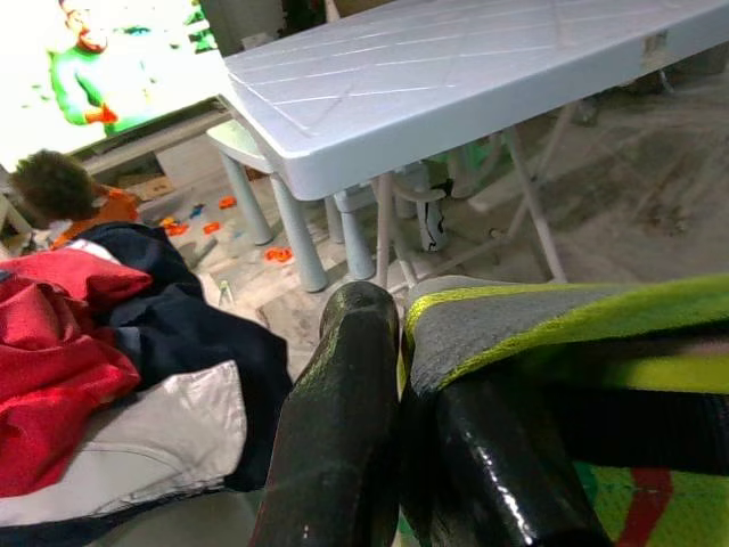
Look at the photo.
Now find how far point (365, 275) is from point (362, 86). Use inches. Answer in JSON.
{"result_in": 33.7}

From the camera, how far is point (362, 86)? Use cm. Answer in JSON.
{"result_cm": 50.3}

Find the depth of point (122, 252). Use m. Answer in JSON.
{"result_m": 0.581}

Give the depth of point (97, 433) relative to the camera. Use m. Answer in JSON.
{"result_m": 0.330}

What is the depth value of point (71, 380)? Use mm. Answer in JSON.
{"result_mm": 318}

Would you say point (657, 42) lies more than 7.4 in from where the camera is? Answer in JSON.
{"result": true}

